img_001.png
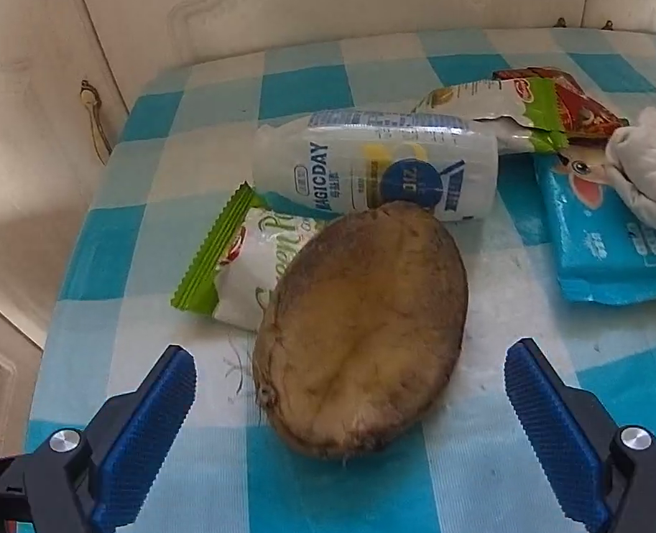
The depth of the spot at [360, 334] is 127 mm.
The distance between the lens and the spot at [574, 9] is 279 mm.
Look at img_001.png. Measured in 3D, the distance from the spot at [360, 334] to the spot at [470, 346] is 44 mm.
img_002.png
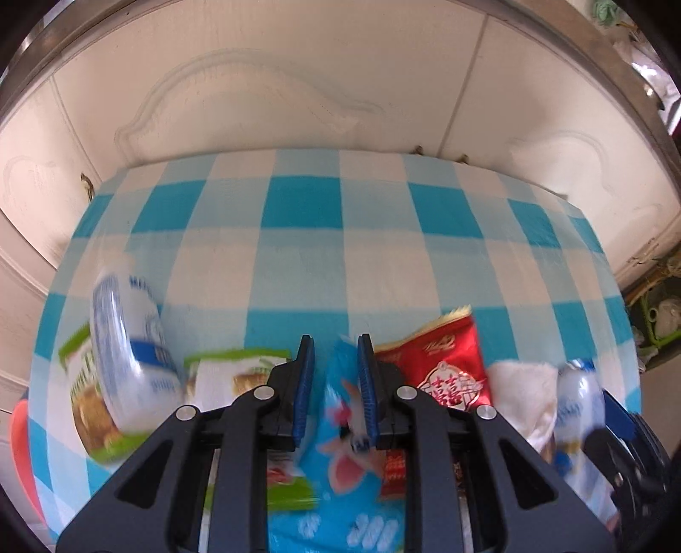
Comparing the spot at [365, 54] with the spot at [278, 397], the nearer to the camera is the spot at [278, 397].
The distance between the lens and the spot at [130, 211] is 169 mm.
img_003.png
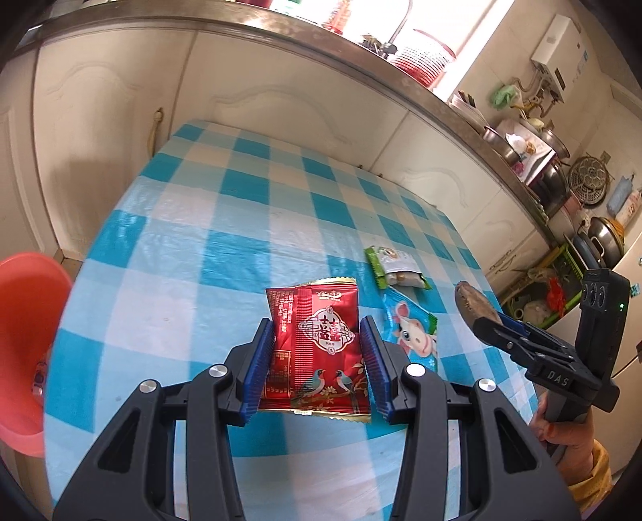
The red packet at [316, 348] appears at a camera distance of 107 mm.
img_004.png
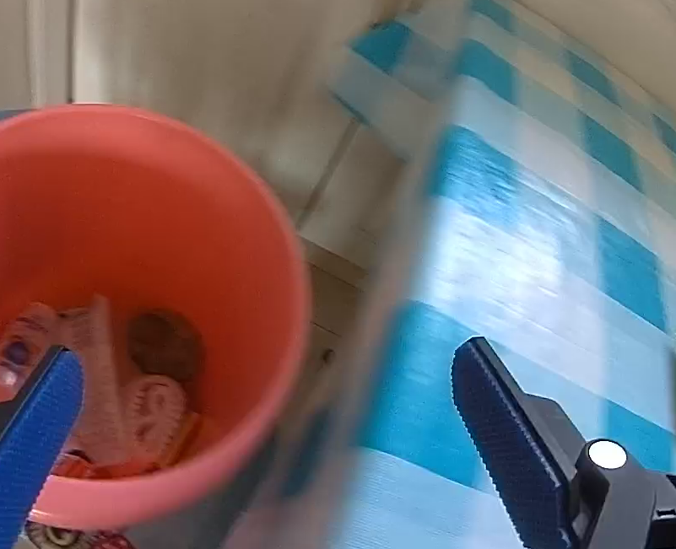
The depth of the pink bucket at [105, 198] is 314 mm.
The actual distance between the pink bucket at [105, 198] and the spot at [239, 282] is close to 106 mm.
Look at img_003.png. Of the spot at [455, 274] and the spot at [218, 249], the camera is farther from the spot at [455, 274].
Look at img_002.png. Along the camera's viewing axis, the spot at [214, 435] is 61 mm out.
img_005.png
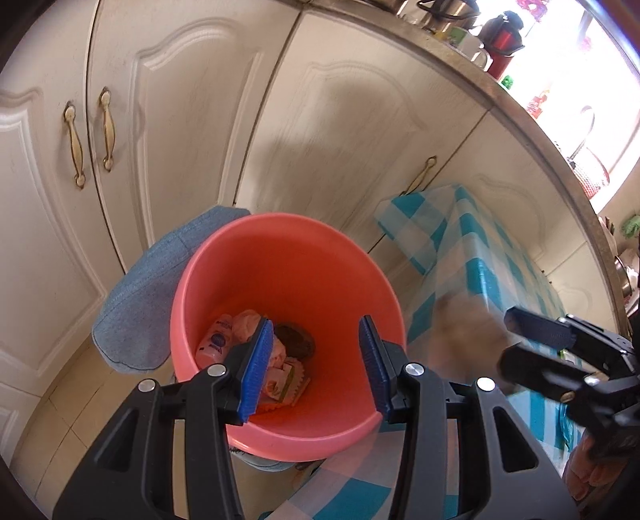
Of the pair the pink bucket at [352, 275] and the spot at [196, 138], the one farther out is the spot at [196, 138].
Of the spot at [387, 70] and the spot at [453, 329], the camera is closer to the spot at [453, 329].
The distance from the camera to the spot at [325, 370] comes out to 331 mm.
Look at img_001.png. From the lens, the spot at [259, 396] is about 118 mm away.
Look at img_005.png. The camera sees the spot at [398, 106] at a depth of 384 mm.
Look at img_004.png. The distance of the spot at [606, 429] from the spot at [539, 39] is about 329 mm.
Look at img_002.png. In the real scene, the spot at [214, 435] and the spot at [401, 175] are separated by 218 mm, point to point.
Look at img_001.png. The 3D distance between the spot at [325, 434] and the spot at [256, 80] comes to 234 mm.
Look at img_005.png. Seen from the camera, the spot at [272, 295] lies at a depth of 347 mm.
